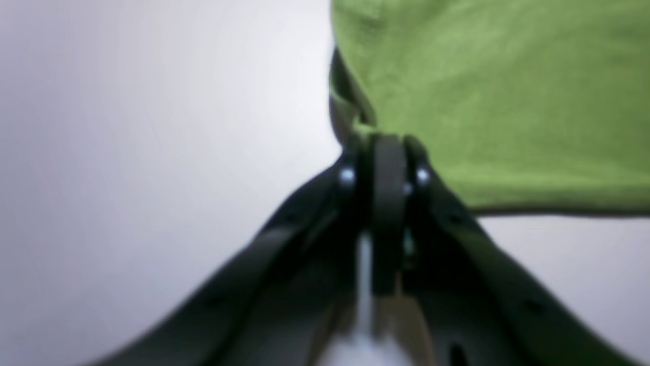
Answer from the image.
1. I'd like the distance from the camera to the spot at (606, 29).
~15.4 centimetres
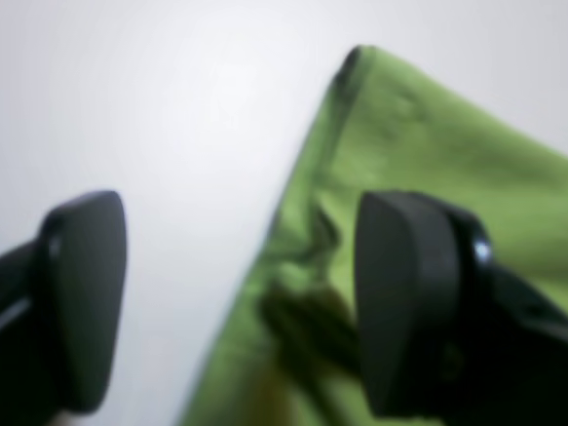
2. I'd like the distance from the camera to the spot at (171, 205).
~17.1 centimetres
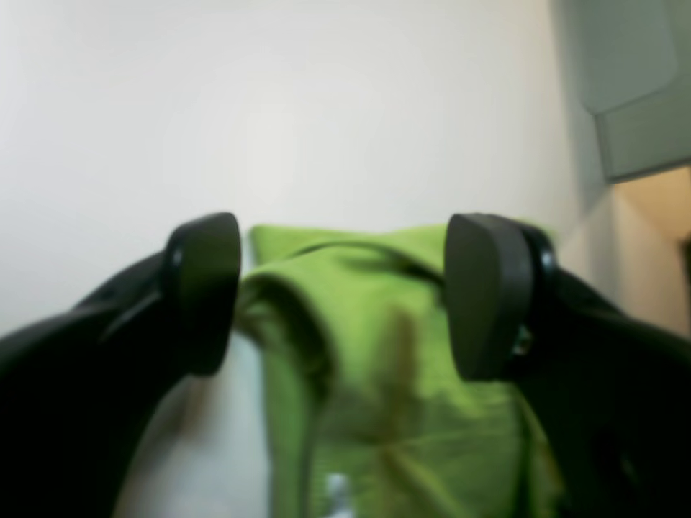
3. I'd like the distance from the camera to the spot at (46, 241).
~12.6 centimetres
